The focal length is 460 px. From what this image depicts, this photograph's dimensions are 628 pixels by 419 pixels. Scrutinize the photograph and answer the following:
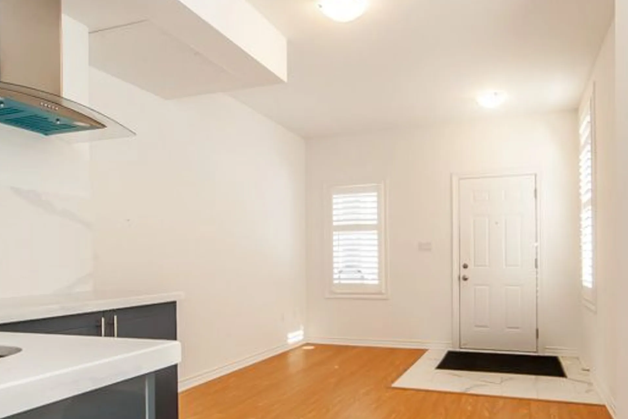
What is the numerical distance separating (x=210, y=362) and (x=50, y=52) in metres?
2.64

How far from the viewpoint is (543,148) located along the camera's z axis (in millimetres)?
4863

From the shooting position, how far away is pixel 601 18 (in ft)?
9.92

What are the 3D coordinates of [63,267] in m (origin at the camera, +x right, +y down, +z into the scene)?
(-1.29, 0.33, 2.62)

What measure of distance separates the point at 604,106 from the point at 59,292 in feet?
12.2

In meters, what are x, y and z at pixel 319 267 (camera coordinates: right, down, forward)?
(0.11, 0.77, 5.86)

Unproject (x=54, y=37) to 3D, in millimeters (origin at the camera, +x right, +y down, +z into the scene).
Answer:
(-1139, -748, 2376)

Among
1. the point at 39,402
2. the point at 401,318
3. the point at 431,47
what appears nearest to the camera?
the point at 39,402

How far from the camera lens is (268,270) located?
5.10 m

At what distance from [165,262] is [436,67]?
267 cm

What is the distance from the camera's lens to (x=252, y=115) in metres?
5.08

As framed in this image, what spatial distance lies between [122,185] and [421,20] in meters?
2.30

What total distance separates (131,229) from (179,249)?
0.50m

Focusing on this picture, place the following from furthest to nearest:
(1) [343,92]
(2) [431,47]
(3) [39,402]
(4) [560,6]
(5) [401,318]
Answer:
(5) [401,318], (1) [343,92], (2) [431,47], (4) [560,6], (3) [39,402]

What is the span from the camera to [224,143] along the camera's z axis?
15.0 feet

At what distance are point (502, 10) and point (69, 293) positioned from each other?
10.00 feet

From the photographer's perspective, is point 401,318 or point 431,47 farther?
point 401,318

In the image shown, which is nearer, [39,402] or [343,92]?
[39,402]

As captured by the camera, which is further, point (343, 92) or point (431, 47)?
point (343, 92)

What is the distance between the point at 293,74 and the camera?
4117mm

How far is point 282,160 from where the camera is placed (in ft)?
18.4

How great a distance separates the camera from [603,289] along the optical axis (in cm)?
330

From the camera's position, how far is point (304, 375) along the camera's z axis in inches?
160
